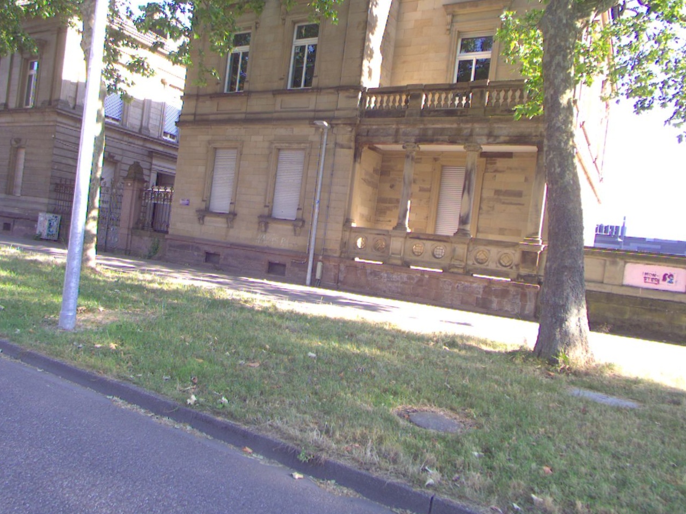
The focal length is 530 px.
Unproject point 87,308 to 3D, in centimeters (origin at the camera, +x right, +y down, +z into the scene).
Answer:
(-377, 74, 765)

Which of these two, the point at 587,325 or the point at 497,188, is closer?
the point at 587,325

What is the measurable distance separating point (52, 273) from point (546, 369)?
31.2ft

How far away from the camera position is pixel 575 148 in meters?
7.47

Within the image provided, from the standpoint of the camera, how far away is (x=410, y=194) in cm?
1445

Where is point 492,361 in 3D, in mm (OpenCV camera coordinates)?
(1954, 1332, 7204)

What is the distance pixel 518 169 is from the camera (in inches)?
584

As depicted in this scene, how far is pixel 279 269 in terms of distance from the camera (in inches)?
641

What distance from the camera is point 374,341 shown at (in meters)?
7.73

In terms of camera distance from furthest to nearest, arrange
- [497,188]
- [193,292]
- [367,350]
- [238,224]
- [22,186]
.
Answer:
[22,186]
[238,224]
[497,188]
[193,292]
[367,350]

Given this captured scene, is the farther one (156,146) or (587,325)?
(156,146)

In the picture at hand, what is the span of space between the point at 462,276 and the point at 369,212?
13.5 ft

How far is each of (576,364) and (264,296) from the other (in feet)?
21.3

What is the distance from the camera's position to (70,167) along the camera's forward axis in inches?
882

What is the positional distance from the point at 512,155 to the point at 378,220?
427 centimetres

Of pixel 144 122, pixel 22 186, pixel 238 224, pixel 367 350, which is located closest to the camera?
pixel 367 350

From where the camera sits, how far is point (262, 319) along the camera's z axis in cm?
833

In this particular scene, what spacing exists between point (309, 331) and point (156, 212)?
23.3 m

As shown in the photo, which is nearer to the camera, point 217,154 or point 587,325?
point 587,325

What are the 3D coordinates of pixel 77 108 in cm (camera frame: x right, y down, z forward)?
(-1153, -620, 2239)

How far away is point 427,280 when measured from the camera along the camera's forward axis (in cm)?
1391

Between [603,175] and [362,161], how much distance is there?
14.4m

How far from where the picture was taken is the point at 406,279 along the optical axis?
14.2 metres
